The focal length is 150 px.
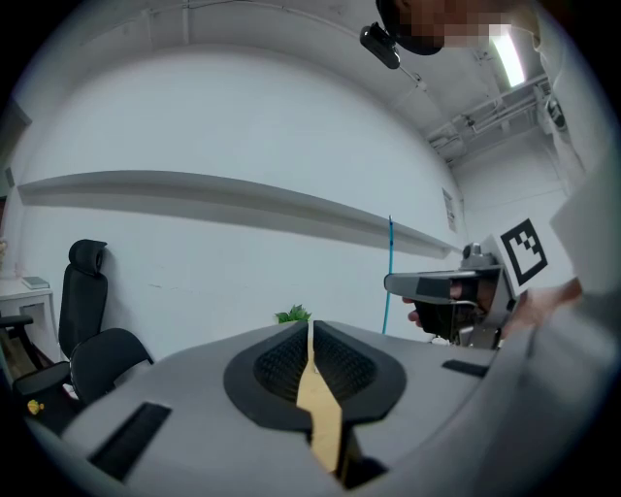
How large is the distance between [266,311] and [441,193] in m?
2.279

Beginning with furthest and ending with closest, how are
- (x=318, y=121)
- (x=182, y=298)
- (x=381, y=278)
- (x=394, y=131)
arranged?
1. (x=394, y=131)
2. (x=381, y=278)
3. (x=318, y=121)
4. (x=182, y=298)

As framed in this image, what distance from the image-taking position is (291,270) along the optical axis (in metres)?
0.764

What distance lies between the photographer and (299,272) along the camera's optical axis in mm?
780

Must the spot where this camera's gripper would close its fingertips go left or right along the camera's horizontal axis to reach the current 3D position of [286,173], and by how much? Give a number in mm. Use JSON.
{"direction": "left", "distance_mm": 120}

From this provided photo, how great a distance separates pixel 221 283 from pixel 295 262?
386 mm

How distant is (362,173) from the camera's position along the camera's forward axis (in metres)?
0.837

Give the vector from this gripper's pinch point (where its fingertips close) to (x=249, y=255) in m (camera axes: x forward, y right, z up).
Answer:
(0.580, -0.308, 0.014)

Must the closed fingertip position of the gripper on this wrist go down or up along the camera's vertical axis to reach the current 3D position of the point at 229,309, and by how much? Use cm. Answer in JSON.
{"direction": "down", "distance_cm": 24.4}

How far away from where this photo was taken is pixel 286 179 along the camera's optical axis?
63.3 cm

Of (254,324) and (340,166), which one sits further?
(340,166)

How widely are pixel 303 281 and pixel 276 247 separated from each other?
23.4 cm

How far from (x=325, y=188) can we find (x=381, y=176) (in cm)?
51.8

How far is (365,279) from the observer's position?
3.120ft

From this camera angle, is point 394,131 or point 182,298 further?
point 394,131

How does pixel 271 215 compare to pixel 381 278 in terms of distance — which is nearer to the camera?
pixel 271 215

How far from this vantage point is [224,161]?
0.528 metres

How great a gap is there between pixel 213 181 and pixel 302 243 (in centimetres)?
53.3

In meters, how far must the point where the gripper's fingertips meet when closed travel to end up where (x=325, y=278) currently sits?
0.742

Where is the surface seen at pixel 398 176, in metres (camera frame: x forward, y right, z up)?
(1.012, 0.708, 0.581)

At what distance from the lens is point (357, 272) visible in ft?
3.051

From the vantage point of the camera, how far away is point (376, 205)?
0.853 meters

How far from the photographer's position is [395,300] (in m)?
1.053

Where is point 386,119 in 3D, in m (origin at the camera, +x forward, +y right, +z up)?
(1.126, 0.787, 1.330)

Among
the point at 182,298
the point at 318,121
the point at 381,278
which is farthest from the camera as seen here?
the point at 381,278

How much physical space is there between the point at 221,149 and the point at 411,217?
1.313 metres

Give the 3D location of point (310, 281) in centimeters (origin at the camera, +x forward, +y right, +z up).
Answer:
(80.1, 0.2, -18.5)
